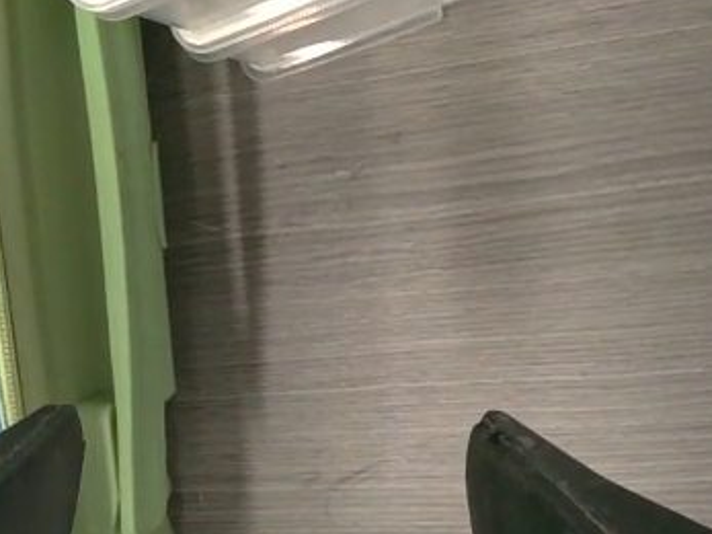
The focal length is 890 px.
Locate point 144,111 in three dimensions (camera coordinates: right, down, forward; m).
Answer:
(-0.069, -0.050, 0.286)

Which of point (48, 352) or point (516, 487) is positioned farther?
point (48, 352)

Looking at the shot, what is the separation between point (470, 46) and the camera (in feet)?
1.080

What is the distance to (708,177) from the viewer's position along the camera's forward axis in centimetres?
31.7

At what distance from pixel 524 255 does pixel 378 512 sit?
117mm

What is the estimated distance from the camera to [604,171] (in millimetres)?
324

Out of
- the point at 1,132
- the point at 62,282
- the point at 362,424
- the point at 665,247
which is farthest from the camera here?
the point at 362,424

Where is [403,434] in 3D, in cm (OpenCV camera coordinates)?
(1.8, 6.6, 34.8)

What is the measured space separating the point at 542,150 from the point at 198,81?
0.445 feet

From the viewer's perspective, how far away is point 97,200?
0.910 feet

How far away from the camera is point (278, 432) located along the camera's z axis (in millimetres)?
359

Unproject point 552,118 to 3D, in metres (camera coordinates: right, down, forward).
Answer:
(0.069, -0.052, 0.326)

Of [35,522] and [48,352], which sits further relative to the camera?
[48,352]

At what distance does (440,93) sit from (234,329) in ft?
0.400

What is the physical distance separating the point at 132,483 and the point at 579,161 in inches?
7.50

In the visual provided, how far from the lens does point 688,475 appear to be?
0.328 meters

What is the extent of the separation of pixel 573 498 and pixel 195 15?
0.639 feet

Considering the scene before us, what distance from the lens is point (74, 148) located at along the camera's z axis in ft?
0.882

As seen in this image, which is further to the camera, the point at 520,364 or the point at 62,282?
the point at 520,364

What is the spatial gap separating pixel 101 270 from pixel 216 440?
0.370 ft

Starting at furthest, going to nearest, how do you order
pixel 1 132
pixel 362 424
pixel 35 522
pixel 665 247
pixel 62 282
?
pixel 362 424, pixel 665 247, pixel 62 282, pixel 1 132, pixel 35 522

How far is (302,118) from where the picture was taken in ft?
1.131

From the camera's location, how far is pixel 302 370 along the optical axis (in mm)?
354
